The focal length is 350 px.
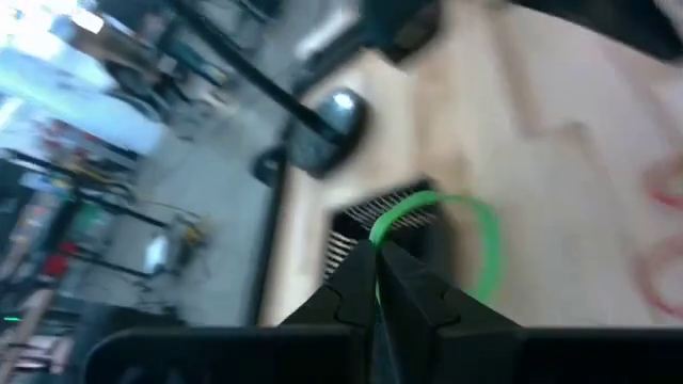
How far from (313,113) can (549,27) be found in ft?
0.91

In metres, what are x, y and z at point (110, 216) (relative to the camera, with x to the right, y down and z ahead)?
(-2.443, 0.216, 3.576)

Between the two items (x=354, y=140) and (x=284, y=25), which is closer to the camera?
(x=354, y=140)

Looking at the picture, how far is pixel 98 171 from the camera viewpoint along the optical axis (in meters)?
3.72

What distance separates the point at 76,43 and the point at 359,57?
410.4 centimetres

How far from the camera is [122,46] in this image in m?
3.48

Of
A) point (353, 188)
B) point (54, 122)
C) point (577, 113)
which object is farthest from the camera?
point (54, 122)

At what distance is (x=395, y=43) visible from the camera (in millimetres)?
136

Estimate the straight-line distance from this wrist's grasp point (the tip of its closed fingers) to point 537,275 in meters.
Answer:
0.16

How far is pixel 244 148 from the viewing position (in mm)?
3003

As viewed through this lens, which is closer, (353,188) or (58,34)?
(353,188)

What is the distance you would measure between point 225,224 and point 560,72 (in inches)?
101.34

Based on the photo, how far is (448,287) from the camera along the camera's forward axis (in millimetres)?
73

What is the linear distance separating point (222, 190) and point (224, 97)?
64.83 inches

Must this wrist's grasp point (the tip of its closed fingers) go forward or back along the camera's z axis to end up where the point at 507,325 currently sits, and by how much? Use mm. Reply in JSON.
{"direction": "back", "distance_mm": 53}

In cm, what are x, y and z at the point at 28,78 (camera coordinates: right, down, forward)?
(-317.2, -117.4, 343.4)

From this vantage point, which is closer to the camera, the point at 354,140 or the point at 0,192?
the point at 354,140

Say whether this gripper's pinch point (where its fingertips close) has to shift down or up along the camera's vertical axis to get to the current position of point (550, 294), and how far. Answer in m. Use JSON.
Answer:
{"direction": "down", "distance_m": 0.043}

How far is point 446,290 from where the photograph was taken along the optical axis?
0.07m

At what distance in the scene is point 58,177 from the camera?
336.5 cm

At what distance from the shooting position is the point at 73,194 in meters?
3.39

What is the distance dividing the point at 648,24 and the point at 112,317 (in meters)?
2.76

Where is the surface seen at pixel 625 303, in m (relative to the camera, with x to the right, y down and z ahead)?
(0.153, 0.059, 0.185)

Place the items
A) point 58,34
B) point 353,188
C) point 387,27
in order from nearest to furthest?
1. point 387,27
2. point 353,188
3. point 58,34

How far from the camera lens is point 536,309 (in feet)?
0.70

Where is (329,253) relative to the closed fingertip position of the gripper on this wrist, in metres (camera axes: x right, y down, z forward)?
(-0.024, 0.032, 0.194)

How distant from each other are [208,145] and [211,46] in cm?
368.6
